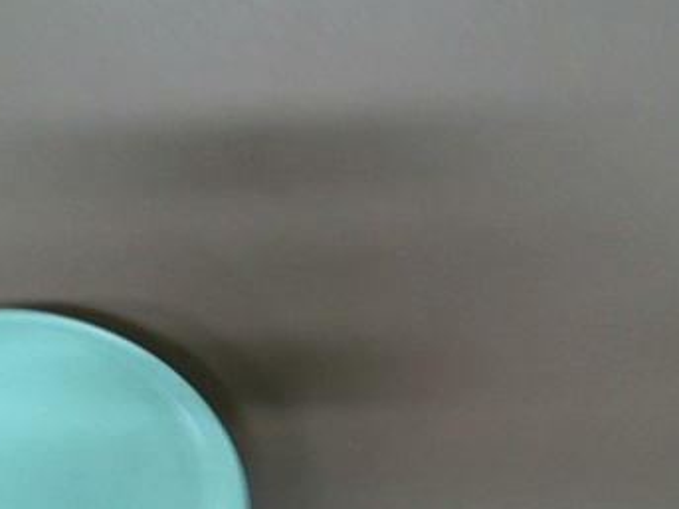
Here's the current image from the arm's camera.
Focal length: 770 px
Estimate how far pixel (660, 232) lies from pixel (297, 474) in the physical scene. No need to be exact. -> About 20 centimetres.
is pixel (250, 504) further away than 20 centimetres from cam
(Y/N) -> Y.
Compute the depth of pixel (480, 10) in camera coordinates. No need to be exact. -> About 32 centimetres.
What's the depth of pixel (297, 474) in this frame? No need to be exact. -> About 37 centimetres.
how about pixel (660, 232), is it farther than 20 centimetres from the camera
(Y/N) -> Y.
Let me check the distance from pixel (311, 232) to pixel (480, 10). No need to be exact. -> About 11 centimetres.
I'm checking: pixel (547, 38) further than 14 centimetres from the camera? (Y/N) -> Y.
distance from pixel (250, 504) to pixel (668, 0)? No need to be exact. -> About 29 centimetres.
